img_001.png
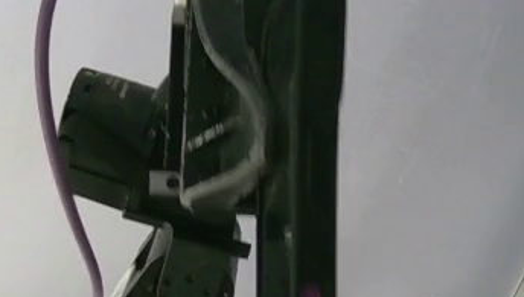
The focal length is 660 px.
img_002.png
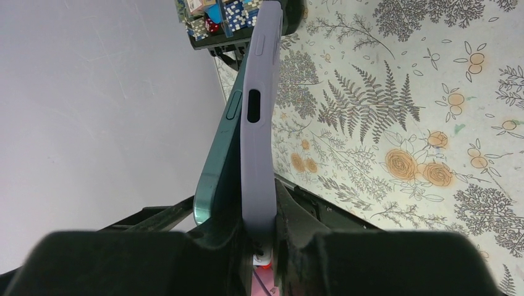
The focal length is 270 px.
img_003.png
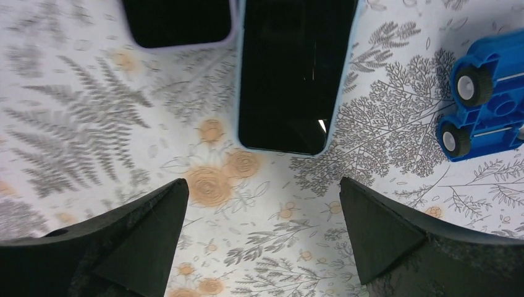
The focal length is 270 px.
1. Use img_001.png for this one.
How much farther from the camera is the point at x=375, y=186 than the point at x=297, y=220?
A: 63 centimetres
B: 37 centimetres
A
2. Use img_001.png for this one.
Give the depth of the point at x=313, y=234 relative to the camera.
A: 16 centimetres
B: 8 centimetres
A
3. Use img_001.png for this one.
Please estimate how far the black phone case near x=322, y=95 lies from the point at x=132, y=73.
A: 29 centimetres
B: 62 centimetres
B
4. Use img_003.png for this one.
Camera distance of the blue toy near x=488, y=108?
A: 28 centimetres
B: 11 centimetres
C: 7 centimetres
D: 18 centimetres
D
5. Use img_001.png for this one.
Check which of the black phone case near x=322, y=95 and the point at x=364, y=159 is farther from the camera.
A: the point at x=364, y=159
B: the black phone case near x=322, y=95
A
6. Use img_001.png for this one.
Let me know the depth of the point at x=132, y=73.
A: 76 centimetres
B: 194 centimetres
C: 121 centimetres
A
